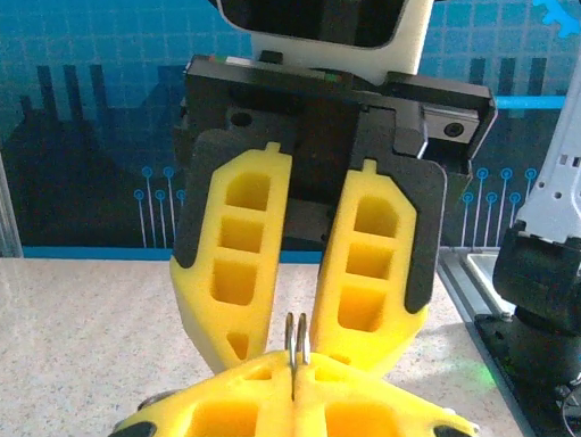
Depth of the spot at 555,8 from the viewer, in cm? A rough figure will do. 60 cm
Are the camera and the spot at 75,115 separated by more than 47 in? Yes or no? no
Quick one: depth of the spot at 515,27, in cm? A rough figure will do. 62 cm
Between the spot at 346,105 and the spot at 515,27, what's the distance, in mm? 621 mm
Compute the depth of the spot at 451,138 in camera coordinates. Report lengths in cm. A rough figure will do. 14 cm
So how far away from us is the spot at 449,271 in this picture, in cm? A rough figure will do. 64 cm
